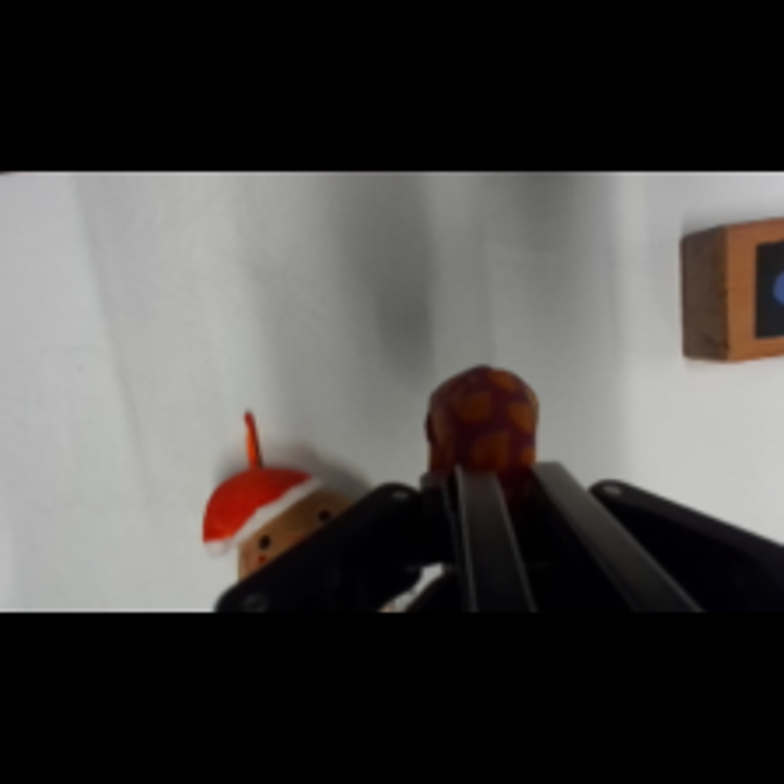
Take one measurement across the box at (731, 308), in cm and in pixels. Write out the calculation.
Physical size ≈ 8.6 cm
Edges: (731, 225), (731, 362)
Apparent size = 362 - 225 = 137 px
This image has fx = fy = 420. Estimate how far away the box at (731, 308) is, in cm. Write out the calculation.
Depth = focal length × physical size / apparent size = 420 × 8.6 / 137 = 26.4 cm
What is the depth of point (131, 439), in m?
0.30
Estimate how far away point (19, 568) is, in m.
0.31
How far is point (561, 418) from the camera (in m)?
0.32
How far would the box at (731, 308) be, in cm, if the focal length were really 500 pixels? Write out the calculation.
Depth = focal length × physical size / apparent size = 500 × 8.6 / 137 = 31.4 cm
